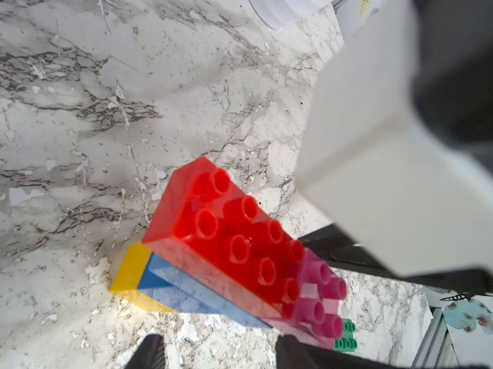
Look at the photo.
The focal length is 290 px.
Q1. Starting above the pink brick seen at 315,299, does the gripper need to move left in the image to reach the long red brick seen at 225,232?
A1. yes

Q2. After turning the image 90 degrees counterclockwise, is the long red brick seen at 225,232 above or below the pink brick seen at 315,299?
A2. below

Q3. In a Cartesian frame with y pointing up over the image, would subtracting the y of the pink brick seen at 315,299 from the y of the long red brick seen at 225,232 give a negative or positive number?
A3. positive

